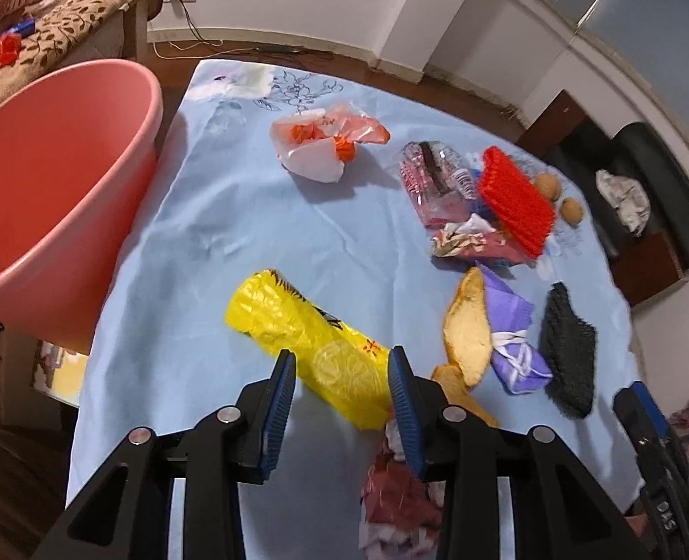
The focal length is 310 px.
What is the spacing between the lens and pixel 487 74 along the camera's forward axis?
5.243 ft

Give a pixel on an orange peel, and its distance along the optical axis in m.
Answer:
(465, 333), 0.180 m

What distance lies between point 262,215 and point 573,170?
126.7cm

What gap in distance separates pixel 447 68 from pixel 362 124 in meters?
2.00

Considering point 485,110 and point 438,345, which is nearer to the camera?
point 438,345

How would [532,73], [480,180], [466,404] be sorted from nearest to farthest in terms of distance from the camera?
[466,404] < [480,180] < [532,73]

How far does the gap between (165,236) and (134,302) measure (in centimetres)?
3.8

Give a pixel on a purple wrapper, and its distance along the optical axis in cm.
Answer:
(515,343), 17.5 cm

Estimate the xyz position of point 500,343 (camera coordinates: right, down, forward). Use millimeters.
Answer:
(100, 41, 176)

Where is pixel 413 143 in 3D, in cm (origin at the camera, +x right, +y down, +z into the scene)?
(5.4, -10.7, 22.0)

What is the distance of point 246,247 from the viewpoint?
6.46 inches

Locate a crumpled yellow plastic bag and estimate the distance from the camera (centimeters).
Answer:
(310, 338), 13.1 centimeters

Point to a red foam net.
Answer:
[515,199]

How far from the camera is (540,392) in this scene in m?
0.19

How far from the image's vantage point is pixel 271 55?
45.82 inches

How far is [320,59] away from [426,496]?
168.6cm

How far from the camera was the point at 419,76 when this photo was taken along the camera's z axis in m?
1.43

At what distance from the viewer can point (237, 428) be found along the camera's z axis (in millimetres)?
71

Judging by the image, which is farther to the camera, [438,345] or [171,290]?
[438,345]

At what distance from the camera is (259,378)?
138 millimetres

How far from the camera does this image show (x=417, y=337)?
179mm

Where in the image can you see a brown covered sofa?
[56,29]

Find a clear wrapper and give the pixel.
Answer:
[435,179]
